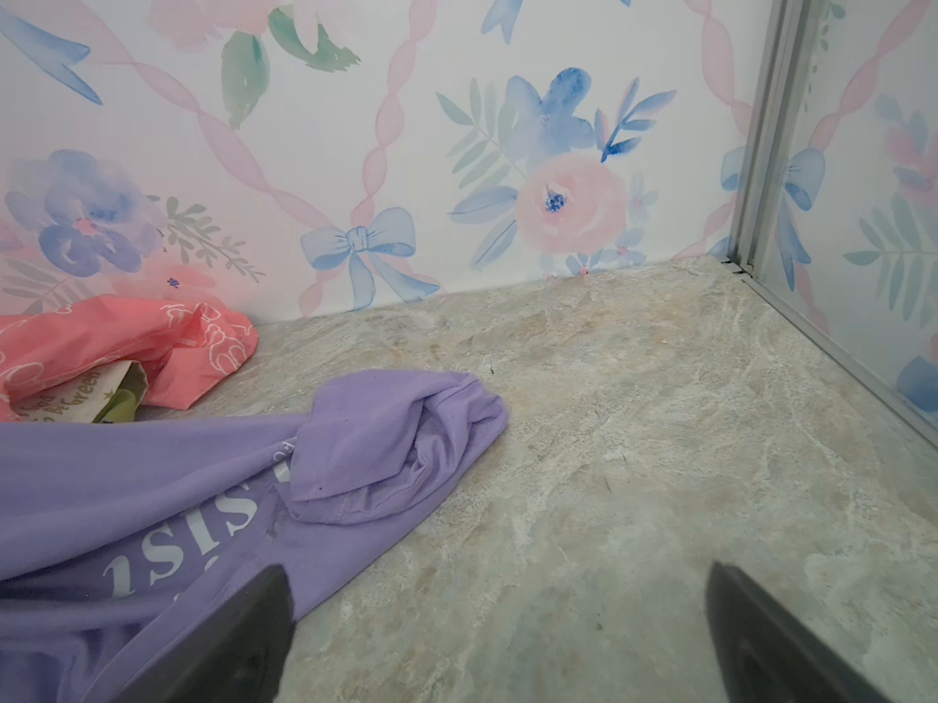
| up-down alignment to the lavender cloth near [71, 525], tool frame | 12.0 cm down. |
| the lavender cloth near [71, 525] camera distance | 25.6 cm. |
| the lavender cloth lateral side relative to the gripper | Left. |
